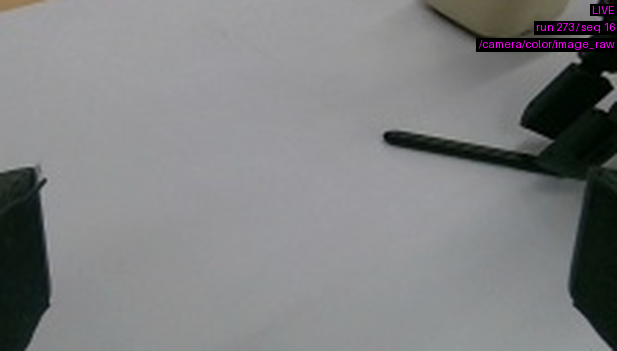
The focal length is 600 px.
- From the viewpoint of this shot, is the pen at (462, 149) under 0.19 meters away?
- no
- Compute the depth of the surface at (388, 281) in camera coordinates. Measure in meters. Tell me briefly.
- Looks like 0.255 meters.
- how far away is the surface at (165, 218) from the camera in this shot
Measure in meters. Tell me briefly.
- Depth: 0.265 meters.
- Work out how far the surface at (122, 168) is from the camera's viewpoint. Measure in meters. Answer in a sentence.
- It's roughly 0.284 meters from the lens.
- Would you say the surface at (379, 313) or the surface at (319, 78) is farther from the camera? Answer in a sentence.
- My answer is the surface at (319, 78).
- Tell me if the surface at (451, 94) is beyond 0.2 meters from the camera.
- yes
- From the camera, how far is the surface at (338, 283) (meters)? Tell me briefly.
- 0.251 meters.
